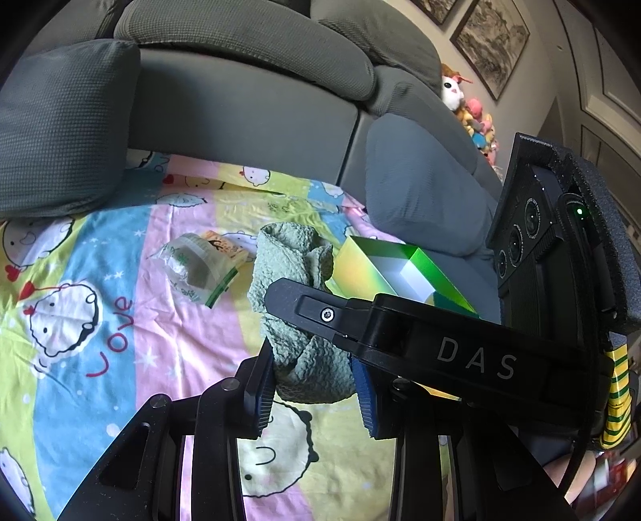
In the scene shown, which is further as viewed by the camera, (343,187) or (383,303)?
(343,187)

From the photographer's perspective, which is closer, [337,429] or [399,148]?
[337,429]

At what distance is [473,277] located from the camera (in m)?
0.793

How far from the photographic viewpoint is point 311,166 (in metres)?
0.618

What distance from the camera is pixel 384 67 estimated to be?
21.55 inches

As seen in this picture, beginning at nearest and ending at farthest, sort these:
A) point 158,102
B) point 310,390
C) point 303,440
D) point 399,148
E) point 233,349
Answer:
point 310,390
point 303,440
point 233,349
point 158,102
point 399,148

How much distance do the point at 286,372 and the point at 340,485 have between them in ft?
0.494

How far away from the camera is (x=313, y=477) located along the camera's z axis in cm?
15.3

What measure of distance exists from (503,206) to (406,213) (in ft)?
1.665

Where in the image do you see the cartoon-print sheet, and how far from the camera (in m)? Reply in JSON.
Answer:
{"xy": [119, 320], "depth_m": 0.185}

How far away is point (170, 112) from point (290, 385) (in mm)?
570

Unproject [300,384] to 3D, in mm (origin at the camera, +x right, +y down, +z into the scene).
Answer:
(-8, 48, 99)

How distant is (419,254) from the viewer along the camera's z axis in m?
0.449

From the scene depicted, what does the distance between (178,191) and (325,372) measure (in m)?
0.492

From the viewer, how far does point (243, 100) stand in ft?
1.451

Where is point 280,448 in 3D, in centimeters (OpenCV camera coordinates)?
(-3.1, 14.2, 16.4)

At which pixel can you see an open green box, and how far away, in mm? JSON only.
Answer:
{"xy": [393, 268], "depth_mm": 461}

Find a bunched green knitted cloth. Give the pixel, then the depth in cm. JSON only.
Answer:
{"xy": [308, 374], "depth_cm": 9.9}

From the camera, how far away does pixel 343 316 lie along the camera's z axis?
7.8 cm

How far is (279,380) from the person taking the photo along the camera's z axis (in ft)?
0.324
